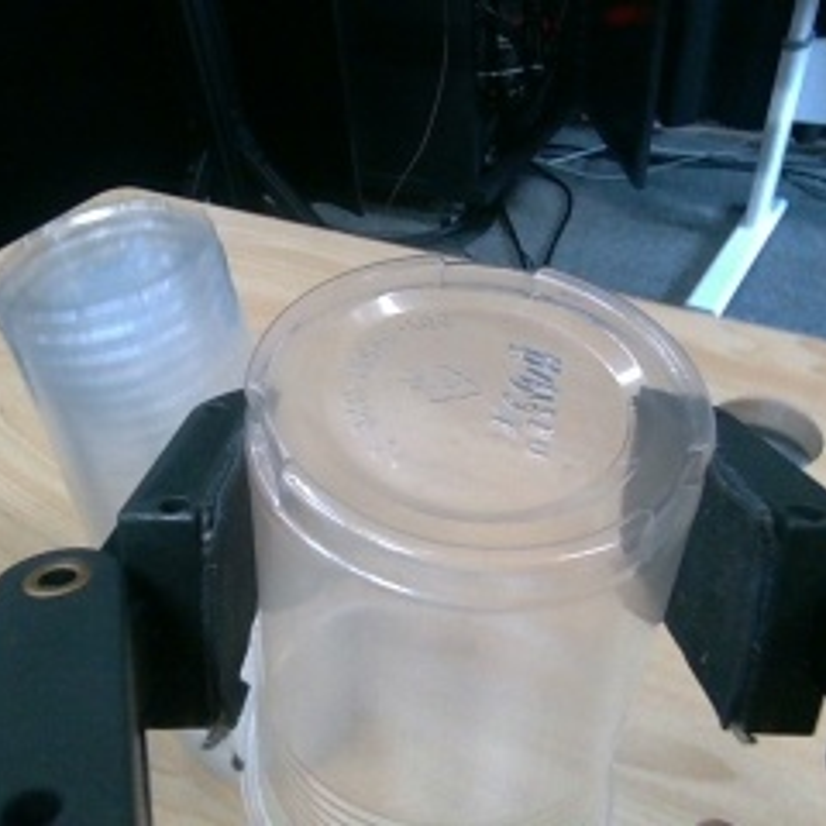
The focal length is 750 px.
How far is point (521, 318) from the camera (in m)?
0.095
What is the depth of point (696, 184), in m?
1.802
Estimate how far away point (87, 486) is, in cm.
17.7
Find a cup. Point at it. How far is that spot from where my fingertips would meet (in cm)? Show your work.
Where the fingertips would meet: pixel (436, 456), depth ≈ 11.2 cm
Cup: pixel (483, 414), depth ≈ 8.6 cm
Ahead = object depth - fingertip depth = 8.6 - 11.2 = -2.6 cm
Right of the fingertips ≈ 0.3 cm
Down from the fingertips ≈ -0.6 cm
Straight-line distance = sqrt(ahead^2 + right^2 + down^2) = sqrt((-2.6)^2 + 0.3^2 + (-0.6)^2) = 2.7 cm
